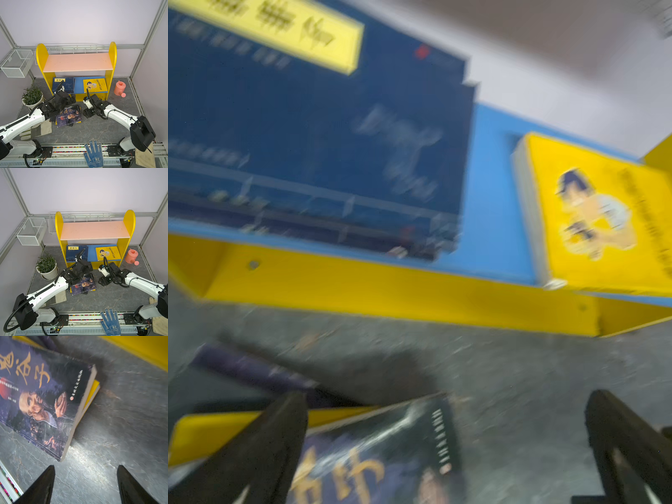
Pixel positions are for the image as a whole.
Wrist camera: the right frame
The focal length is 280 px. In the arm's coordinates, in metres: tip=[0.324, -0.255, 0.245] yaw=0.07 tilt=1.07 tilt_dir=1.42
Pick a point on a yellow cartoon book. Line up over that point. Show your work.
Yellow cartoon book: at (617, 219)
Going straight down, the gripper lands at: (361, 427)
Offset right in the image ≈ 0.211 m
Offset up in the image ≈ 0.164 m
Image right, in the arm's axes = (cos(yaw), sin(yaw)) = (cos(0.07), sin(0.07)) = (0.998, 0.070)
Image up, in the arm's axes = (-sin(yaw), cos(yaw)) = (-0.070, 0.998)
Move = offset right · image right + offset up · image up = 0.211 · (0.998, 0.070) + 0.164 · (-0.070, 0.998) = (0.199, 0.178) m
New position = tip + move = (0.324, -0.255) + (0.199, 0.178) = (0.523, -0.077) m
Length of the move = √(0.199² + 0.178²) = 0.267 m
Lined up before moving (within 0.02 m)? 0.267 ≥ 0.02, so no
